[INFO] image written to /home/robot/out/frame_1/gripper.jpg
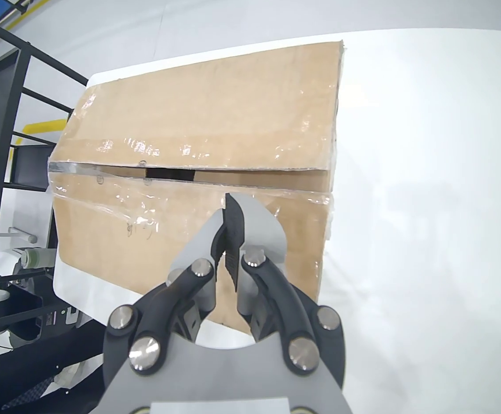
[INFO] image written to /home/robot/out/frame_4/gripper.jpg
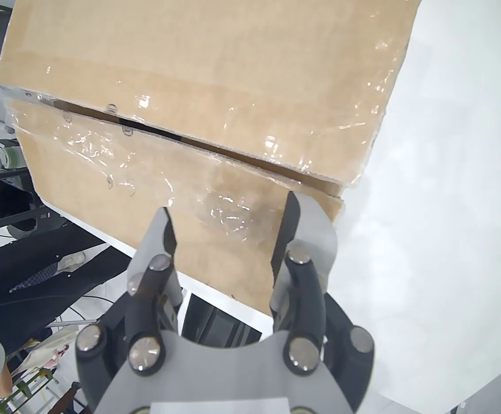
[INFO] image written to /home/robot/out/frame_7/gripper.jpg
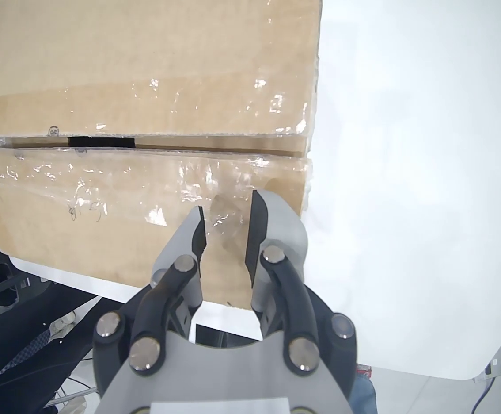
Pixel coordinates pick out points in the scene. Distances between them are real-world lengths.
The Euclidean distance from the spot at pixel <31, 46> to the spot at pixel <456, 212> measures 46 cm.
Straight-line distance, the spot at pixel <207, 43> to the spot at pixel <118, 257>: 17 cm.
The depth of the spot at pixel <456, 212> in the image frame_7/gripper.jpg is 28 cm.
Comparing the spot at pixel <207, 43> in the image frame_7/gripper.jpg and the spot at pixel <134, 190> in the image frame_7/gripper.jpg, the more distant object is the spot at pixel <134, 190> in the image frame_7/gripper.jpg.
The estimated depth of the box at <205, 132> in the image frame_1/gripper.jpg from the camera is 17 cm.
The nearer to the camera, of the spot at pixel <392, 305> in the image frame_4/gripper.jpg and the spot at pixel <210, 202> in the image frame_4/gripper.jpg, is the spot at pixel <210, 202> in the image frame_4/gripper.jpg.
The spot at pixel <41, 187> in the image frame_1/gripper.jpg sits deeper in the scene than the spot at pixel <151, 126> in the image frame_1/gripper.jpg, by 97 cm.
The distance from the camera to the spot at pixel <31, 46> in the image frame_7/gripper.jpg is 12 cm.
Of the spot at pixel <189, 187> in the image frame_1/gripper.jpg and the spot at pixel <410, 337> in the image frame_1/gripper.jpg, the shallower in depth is the spot at pixel <189, 187> in the image frame_1/gripper.jpg.
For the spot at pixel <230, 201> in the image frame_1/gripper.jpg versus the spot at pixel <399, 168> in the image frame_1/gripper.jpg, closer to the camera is the spot at pixel <230, 201> in the image frame_1/gripper.jpg.
